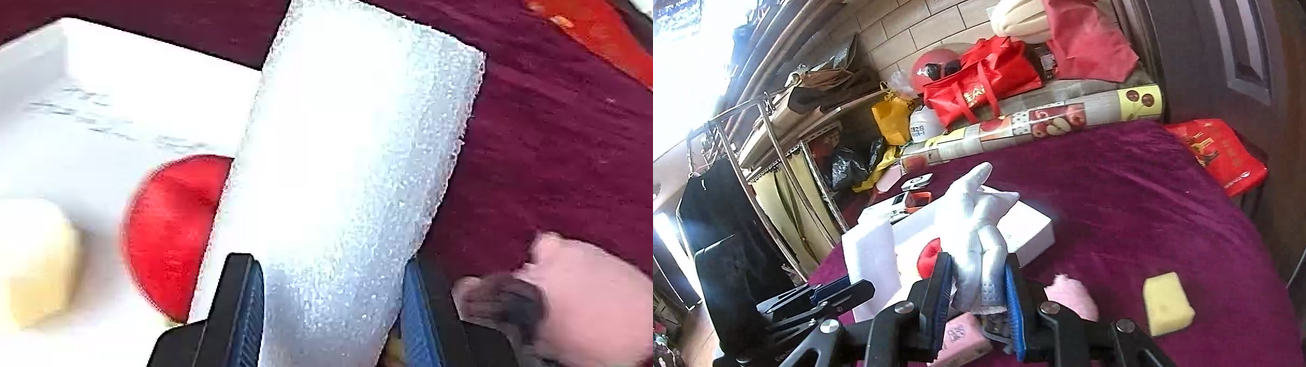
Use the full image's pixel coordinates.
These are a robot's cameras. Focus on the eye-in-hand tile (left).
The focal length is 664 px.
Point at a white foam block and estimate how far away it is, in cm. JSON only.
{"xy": [351, 211], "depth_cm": 11.2}
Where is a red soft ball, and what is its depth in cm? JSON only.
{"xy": [169, 228], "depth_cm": 22.0}
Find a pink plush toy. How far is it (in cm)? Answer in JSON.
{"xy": [593, 303], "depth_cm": 26.0}
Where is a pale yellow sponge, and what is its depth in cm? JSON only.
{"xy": [3, 262], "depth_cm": 23.7}
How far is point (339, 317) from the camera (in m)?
0.116
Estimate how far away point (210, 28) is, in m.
0.526
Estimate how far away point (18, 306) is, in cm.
23.0
